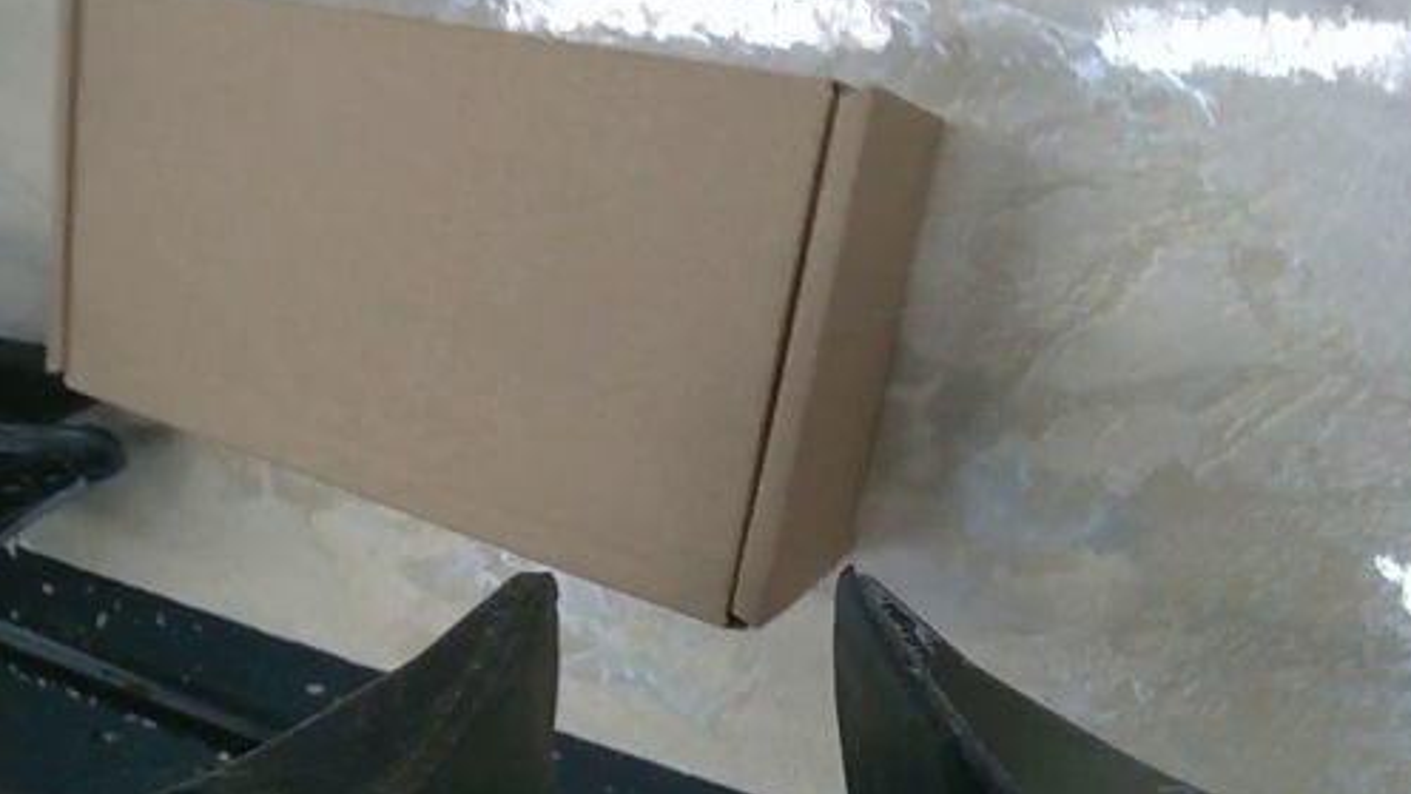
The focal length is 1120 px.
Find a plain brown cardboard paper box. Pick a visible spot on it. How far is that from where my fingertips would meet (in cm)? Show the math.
Where the fingertips would meet: pixel (691, 593), depth ≈ 14.9 cm
Plain brown cardboard paper box: pixel (556, 300), depth ≈ 19.4 cm
Forward = object depth − fingertip depth = 19.4 − 14.9 = 4.5 cm
Right of the fingertips ≈ -2.4 cm
Down from the fingertips ≈ -4.5 cm
Total distance = √(forward² + right² + down²) = √(4.5² + (-2.4)² + (-4.5)²) = 6.8 cm
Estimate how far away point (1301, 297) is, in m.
0.19
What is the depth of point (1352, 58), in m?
0.18
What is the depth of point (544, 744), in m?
0.14
